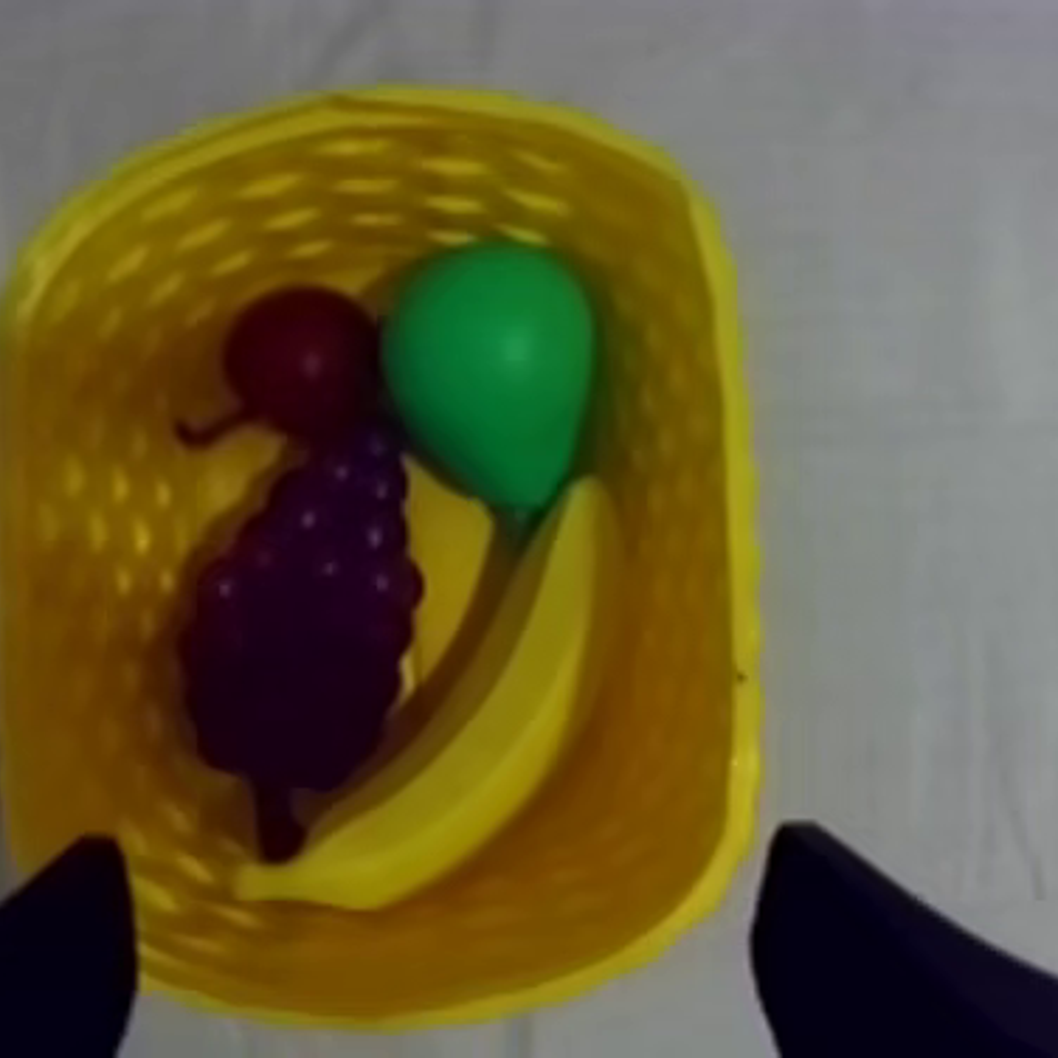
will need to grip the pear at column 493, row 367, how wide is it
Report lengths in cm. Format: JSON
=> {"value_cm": 6.1}
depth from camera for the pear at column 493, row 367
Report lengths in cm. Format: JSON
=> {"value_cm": 29.7}
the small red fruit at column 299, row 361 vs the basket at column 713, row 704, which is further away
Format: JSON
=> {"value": "small red fruit"}
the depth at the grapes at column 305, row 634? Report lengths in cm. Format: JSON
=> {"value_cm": 31.6}
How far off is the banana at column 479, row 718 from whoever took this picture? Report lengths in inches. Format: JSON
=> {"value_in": 12.2}
